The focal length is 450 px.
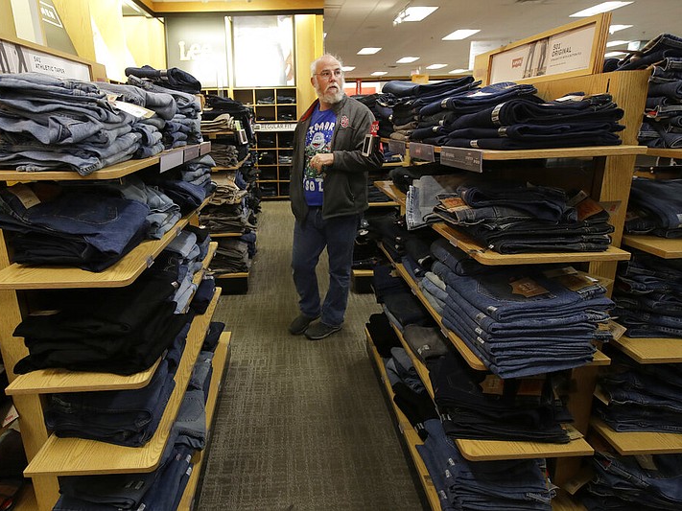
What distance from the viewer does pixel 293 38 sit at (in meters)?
8.05

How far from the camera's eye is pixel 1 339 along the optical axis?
148 centimetres

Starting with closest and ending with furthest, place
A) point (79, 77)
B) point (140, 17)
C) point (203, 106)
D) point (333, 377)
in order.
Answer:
point (79, 77)
point (333, 377)
point (203, 106)
point (140, 17)

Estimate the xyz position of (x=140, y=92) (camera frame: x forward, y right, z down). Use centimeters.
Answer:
(175, -79, -64)

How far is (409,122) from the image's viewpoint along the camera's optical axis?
2.47 meters

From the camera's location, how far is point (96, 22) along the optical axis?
4853 mm

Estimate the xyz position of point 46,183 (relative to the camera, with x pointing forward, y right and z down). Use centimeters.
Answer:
(142, -94, -23)

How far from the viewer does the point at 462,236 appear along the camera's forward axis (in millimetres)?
1597

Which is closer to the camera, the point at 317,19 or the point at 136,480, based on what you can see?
the point at 136,480

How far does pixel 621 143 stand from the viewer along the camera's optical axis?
1.45m

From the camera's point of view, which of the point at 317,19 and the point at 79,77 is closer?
the point at 79,77

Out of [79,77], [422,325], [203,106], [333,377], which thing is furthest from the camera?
[203,106]

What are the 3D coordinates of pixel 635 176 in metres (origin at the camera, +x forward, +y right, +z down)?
(1.97, 1.30, -0.35)

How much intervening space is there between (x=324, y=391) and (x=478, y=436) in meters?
1.38

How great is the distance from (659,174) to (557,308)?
4.35 ft

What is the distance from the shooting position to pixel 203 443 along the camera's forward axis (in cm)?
192

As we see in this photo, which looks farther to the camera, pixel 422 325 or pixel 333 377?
pixel 333 377

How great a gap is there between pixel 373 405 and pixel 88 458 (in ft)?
5.27

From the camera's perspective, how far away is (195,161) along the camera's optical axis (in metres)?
2.57

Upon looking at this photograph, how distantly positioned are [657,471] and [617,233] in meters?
0.91

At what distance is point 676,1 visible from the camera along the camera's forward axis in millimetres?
7688

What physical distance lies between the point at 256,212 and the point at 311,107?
4.50 meters

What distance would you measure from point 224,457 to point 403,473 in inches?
34.7
